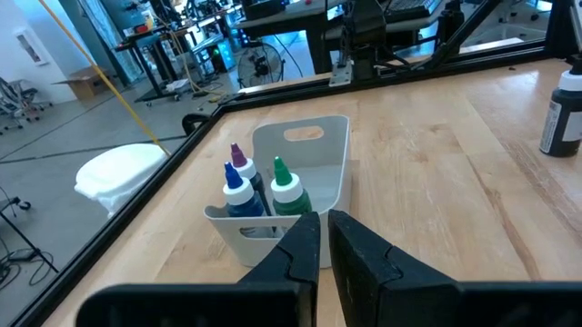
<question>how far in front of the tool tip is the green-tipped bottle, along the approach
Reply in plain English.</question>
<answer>Estimated 142 millimetres.</answer>
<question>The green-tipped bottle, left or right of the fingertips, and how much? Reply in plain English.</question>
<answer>About 12 millimetres left.</answer>
